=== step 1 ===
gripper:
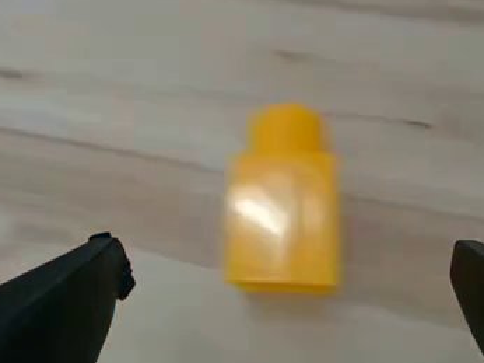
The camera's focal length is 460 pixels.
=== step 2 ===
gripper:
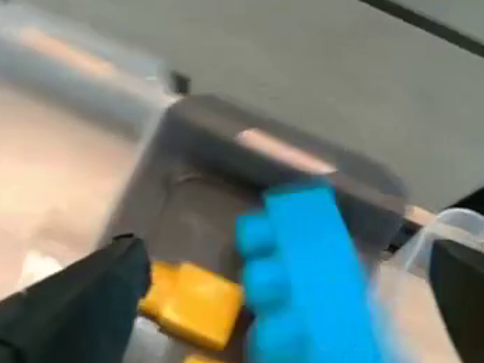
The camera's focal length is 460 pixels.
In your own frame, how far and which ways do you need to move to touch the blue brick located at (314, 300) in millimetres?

19 millimetres right, 65 millimetres down, 74 millimetres forward

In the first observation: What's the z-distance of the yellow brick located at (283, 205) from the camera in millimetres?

131 millimetres

